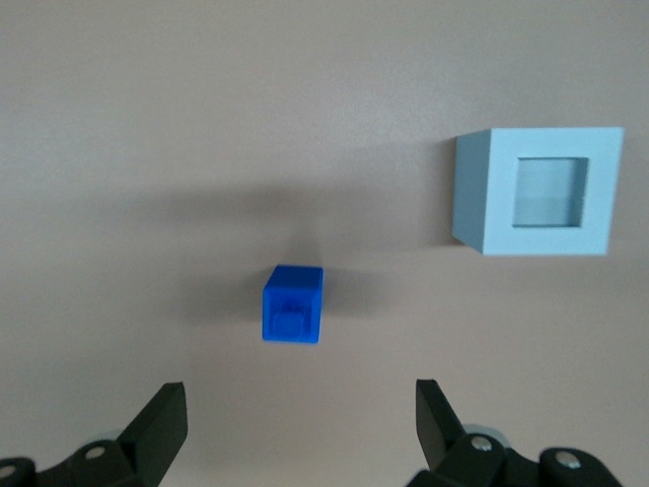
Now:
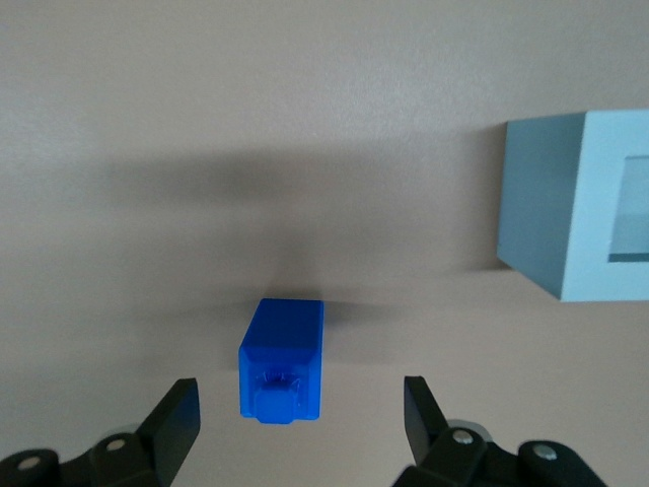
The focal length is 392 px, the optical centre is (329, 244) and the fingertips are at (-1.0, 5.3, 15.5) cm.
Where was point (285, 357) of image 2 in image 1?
[295, 294]
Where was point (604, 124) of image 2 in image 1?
[503, 137]
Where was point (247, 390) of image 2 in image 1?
[268, 318]
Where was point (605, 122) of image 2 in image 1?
[504, 136]
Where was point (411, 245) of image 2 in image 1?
[389, 226]
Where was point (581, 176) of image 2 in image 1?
[490, 171]
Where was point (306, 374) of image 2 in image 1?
[310, 307]
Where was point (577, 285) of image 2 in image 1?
[492, 243]
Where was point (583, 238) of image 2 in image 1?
[494, 212]
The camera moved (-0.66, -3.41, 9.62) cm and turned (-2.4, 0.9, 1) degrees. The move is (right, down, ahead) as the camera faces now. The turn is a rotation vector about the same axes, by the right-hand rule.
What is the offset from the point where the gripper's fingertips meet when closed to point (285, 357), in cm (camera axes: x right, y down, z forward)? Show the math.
In image 1: (295, 294)
Lens distortion: small
Corrected for the turn = (295, 294) rotated by (2.4, -0.9, -1) degrees = (290, 278)
Parallax in y = 278 − 357 = -79 px
Pixels from centre = 278 − 244 = 34 px
Depth = (focal length × move down − pixels from centre × move ahead) / parallax = (392 × (-3.41) − 34 × 9.62) / (-79) = (-1336.72 − 327.08) / (-79) = -1663.8 / (-79) = 21.1 cm
Right of the camera = (x − centre x) × depth / focal length = (285 − 329) × 21.1 / 392 = -2.4 cm
Down from the camera = (y − centre y) × depth / focal length = (357 − 244) × 21.1 / 392 = 6.1 cm
Offset = (right, down, depth) − fingertips = (-2.4, 6.1, 21.1) − (-1.0, 5.3, 15.5) = (-1.4, 0.8, 5.6) cm
If I closed now, would that point be between the fingertips? no
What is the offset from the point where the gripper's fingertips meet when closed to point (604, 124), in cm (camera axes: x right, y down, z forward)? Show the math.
In image 1: (503, 137)
Lens distortion: small
Corrected for the turn = (503, 137) rotated by (2.4, -0.9, -1) degrees = (496, 117)
Parallax in x = 496 − 604 = -108 px
Pixels from centre = 496 − 329 = 167 px
Depth = (focal length × move right − pixels from centre × move ahead) / parallax = (392 × (-0.66) − 167 × 9.62) / (-108) = (-258.72 − 1606.54) / (-108) = -1865.26 / (-108) = 17.3 cm
Right of the camera ≈ 12.3 cm
Down from the camera ≈ -5.4 cm
Offset = (right, down, depth) − fingertips = (12.3, -5.4, 17.3) − (-1.0, 5.3, 15.5) = (13.3, -10.7, 1.8) cm
If I closed now, would that point be between the fingertips? no
